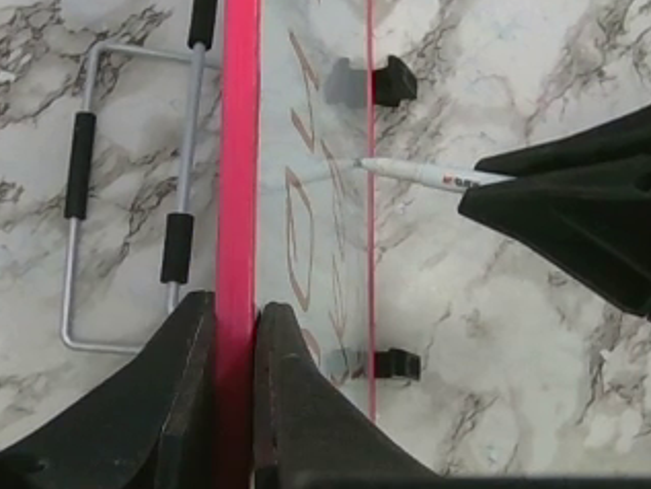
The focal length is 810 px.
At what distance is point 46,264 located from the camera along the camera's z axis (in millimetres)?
371

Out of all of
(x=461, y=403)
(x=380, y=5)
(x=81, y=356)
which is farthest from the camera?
(x=380, y=5)

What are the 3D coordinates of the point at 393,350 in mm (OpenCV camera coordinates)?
(33, 52, 407)

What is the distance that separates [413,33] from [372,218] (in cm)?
11.7

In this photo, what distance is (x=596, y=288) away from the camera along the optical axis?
318 mm

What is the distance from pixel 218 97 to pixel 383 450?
1.158ft

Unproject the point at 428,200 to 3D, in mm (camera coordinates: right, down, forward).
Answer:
(56, -25, 450)

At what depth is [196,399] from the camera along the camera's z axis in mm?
98

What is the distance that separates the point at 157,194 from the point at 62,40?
0.091 m

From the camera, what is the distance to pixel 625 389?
472mm

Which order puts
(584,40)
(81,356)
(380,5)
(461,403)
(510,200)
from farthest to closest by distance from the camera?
(584,40)
(380,5)
(461,403)
(81,356)
(510,200)

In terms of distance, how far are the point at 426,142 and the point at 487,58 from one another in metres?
0.071

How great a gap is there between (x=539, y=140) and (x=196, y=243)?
0.217m

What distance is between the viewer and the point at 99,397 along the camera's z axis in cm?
9.4

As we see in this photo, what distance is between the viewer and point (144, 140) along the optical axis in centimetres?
39.9

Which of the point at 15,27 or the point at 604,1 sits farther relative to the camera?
the point at 604,1

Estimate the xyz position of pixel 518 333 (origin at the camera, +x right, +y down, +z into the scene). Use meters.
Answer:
(0.106, 0.049, 0.454)

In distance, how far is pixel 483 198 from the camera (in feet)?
1.054

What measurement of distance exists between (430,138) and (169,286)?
0.171 meters

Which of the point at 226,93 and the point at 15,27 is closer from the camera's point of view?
the point at 226,93

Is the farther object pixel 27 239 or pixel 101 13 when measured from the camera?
pixel 101 13

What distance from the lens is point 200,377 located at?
0.105 meters

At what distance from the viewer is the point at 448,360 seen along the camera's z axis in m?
0.436
